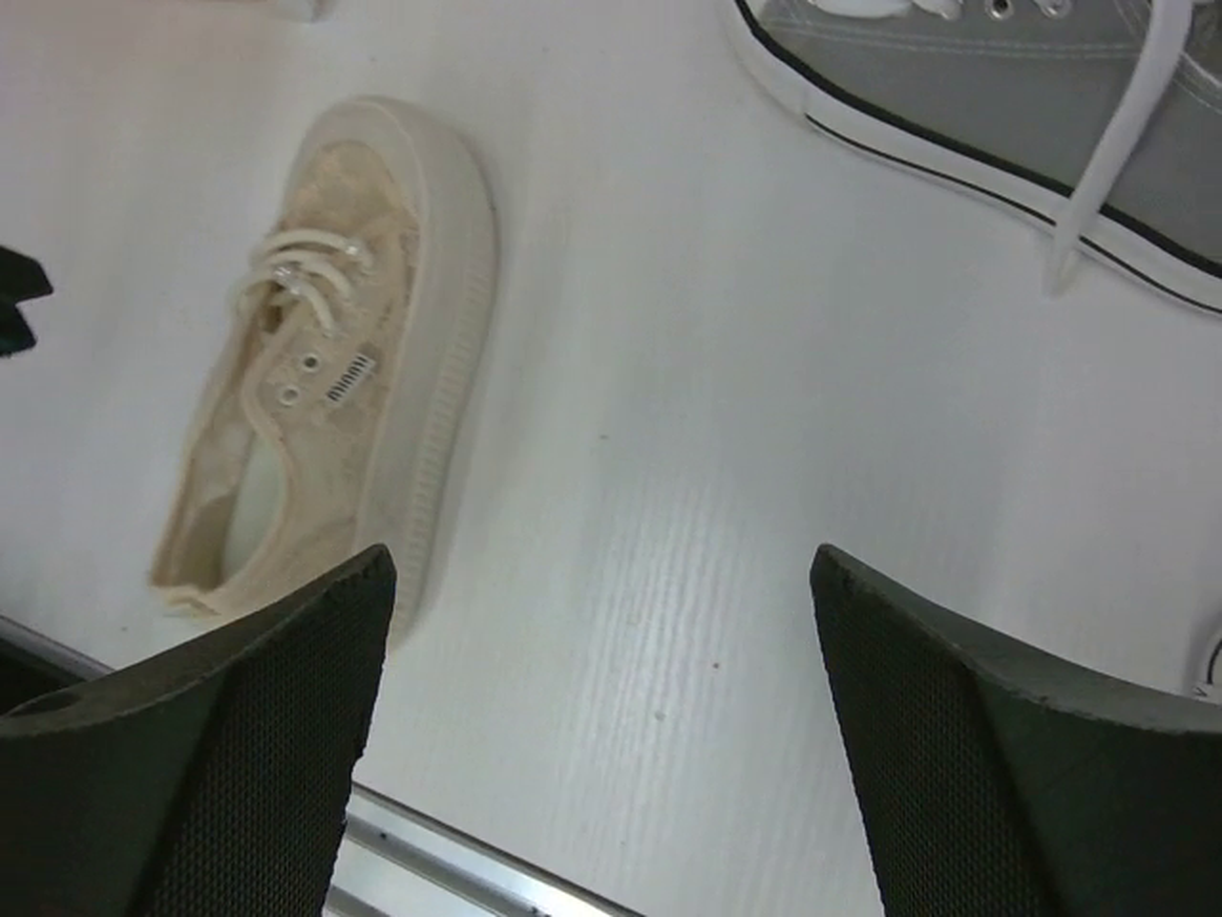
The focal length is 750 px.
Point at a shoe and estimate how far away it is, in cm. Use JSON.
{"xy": [325, 430], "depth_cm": 27.6}
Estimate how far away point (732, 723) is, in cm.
26.0
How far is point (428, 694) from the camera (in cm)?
31.0
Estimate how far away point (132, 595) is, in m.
0.39
